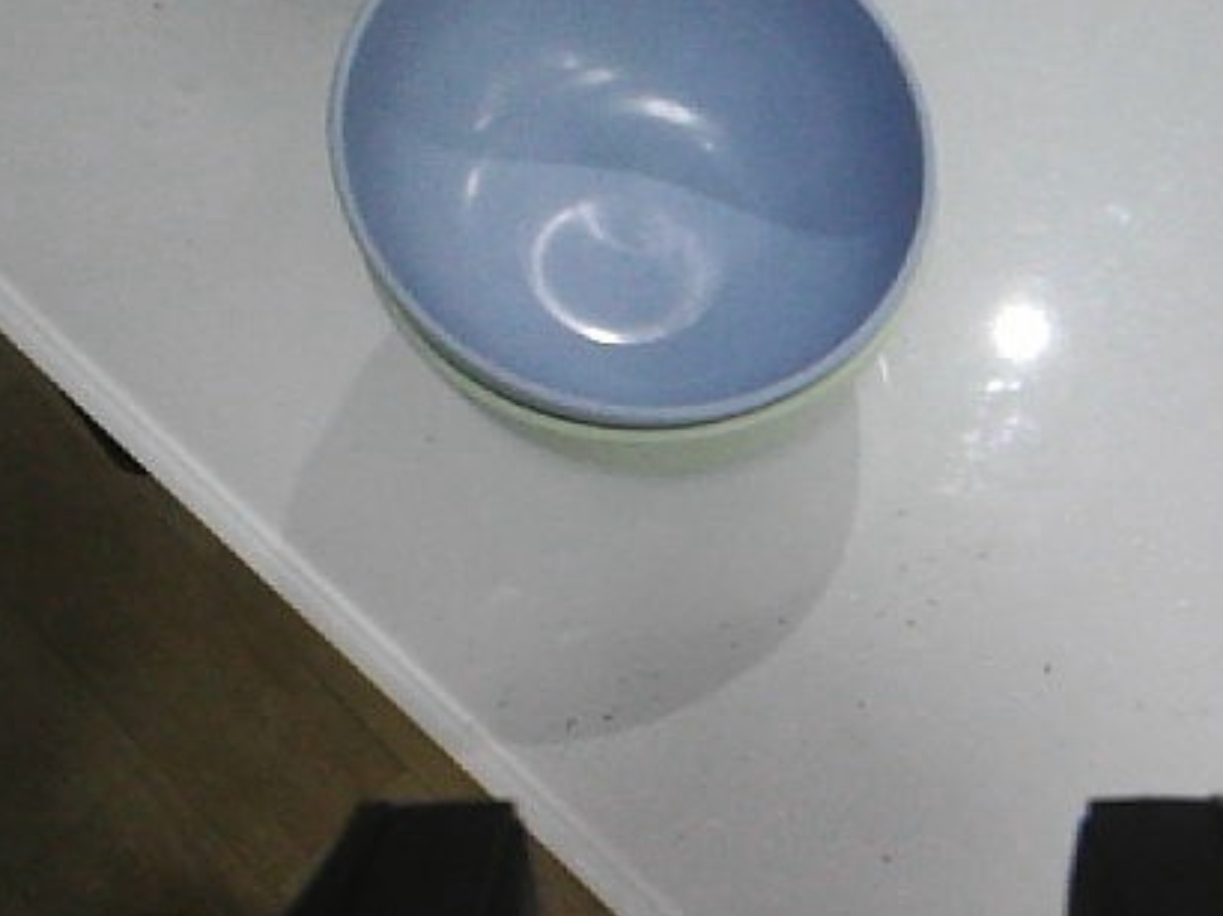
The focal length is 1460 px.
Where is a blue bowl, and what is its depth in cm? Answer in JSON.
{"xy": [630, 129], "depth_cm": 38.6}
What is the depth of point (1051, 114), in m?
0.42
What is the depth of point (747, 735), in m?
0.34
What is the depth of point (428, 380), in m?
0.38
